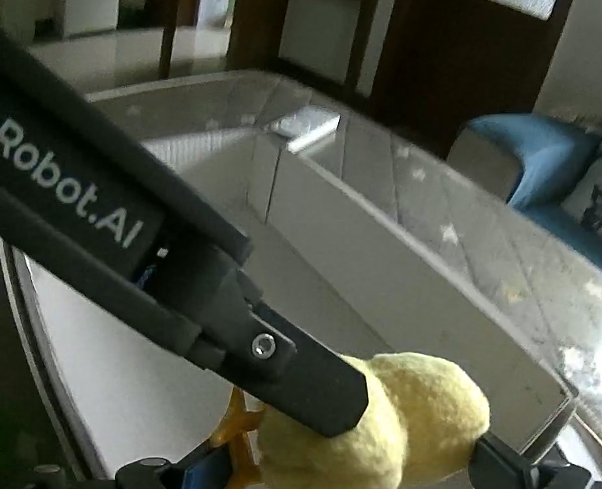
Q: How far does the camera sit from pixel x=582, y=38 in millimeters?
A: 1517 mm
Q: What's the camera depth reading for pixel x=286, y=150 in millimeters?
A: 328 mm
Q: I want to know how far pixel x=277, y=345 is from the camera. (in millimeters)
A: 105 mm
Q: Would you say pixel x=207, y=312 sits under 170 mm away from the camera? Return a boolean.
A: true
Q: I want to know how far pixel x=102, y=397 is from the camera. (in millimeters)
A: 235 mm
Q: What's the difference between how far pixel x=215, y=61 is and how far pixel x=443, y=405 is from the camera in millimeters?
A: 3036 mm
